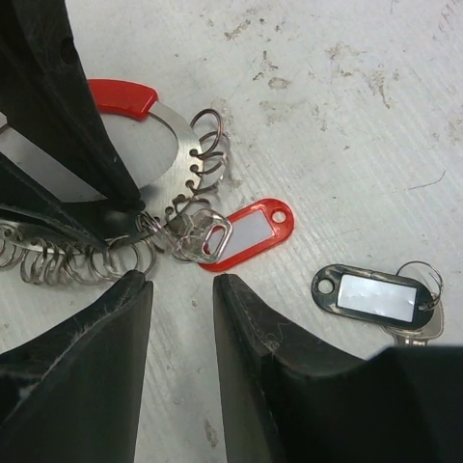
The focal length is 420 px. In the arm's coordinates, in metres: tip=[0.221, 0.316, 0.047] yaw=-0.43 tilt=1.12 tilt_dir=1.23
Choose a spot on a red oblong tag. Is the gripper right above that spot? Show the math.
Red oblong tag: at (272, 209)
Spot straight below the gripper: (200, 293)
Gap right in the image ≈ 0.034 m
Gap up in the image ≈ 0.038 m
Image right, in the arm's axes = (cos(yaw), sin(yaw)) = (cos(-0.43), sin(-0.43)) = (0.909, -0.417)
Image up, in the arm's axes = (-sin(yaw), cos(yaw)) = (0.417, 0.909)
Move = gap right × image right + gap up × image up = 0.034 × (0.909, -0.417) + 0.038 × (0.417, 0.909) = (0.047, 0.020) m
Goal = tip + move = (0.221, 0.316) + (0.047, 0.020) = (0.268, 0.336) m
Length of the move = √(0.047² + 0.020²) = 0.051 m
Lined up (within 0.02 m)? 0.051 ≥ 0.02, so no
